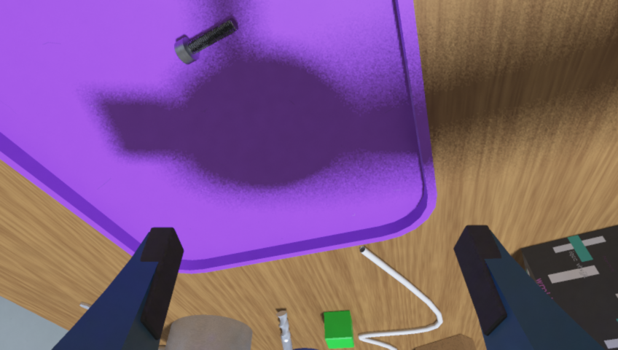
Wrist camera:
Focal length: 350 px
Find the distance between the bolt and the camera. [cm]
13.6 cm
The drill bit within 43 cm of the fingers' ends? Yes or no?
yes
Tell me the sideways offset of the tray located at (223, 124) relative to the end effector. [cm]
left by 4.5 cm
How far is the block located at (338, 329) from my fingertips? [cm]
25.3 cm
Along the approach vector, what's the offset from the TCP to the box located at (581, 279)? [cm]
4.4 cm
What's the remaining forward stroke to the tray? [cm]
7.5 cm
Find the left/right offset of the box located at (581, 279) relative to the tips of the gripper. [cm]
right by 17.7 cm
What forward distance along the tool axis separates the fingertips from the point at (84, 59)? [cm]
7.6 cm
